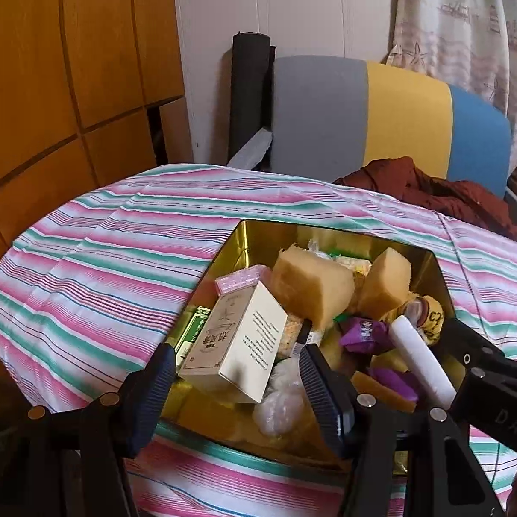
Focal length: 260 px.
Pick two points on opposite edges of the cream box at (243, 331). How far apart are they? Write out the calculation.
True size ≈ 6.6 cm
Opposite edges: (207, 319), (279, 343)
Size in pixels = √((279 - 207)² + (343 - 319)²) = 76 px
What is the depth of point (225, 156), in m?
1.34
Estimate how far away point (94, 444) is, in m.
0.05
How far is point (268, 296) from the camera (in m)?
0.23
